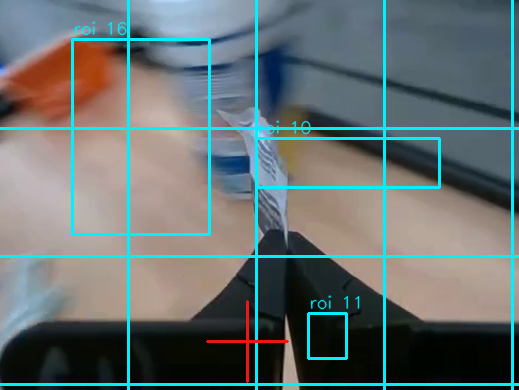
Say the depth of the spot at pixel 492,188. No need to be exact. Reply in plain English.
The spot at pixel 492,188 sits 0.31 m from the camera.
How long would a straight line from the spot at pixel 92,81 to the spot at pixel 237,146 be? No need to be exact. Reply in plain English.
The distance from the spot at pixel 92,81 to the spot at pixel 237,146 is 0.44 m.
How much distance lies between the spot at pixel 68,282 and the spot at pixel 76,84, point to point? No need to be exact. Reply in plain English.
Measured in 3D, the distance from the spot at pixel 68,282 to the spot at pixel 76,84 is 0.41 m.
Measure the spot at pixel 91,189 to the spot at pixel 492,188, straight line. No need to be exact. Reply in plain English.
The distance of the spot at pixel 91,189 from the spot at pixel 492,188 is about 0.44 m.
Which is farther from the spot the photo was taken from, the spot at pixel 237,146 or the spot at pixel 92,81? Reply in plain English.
Depth comparison of the spot at pixel 237,146 and the spot at pixel 92,81: the farther is the spot at pixel 92,81.
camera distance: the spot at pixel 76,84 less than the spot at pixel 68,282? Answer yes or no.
no
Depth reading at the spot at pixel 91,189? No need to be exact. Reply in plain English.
From where the picture was taken, the spot at pixel 91,189 is about 0.44 m away.
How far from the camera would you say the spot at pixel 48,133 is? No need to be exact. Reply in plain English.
The estimated depth of the spot at pixel 48,133 from the camera is 0.56 m.
